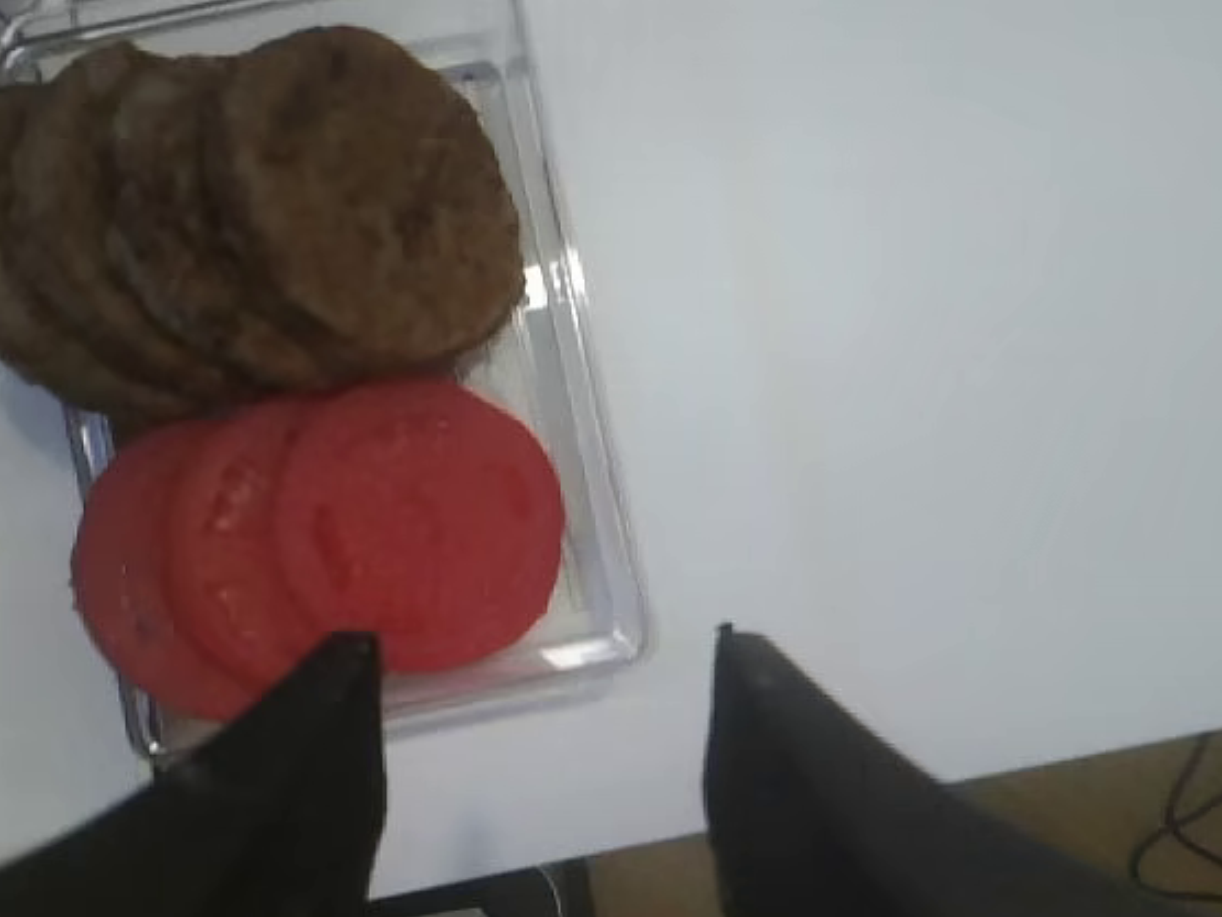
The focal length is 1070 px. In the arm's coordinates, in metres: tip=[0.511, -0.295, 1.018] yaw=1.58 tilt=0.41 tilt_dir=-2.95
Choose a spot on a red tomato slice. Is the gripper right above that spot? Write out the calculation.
Red tomato slice: at (418, 515)
Spot straight below the gripper: (591, 592)
Gap right in the image: about -0.046 m
Gap up in the image: about 0.022 m
Image right, in the arm's axes = (cos(yaw), sin(yaw)) = (cos(1.58), sin(1.58)) = (-0.009, 1.000)
Image up, in the arm's axes = (-sin(yaw), cos(yaw)) = (-1.000, -0.009)
Move = gap right * image right + gap up * image up = -0.046 * (-0.009, 1.000) + 0.022 * (-1.000, -0.009) = (-0.022, -0.046) m
Goal = tip + move = (0.511, -0.295) + (-0.022, -0.046) = (0.489, -0.341) m
Length of the move = sqrt((-0.022)^2 + (-0.046)^2) = 0.051 m
Lined up (within 0.02 m)? 0.051 >= 0.02, so no
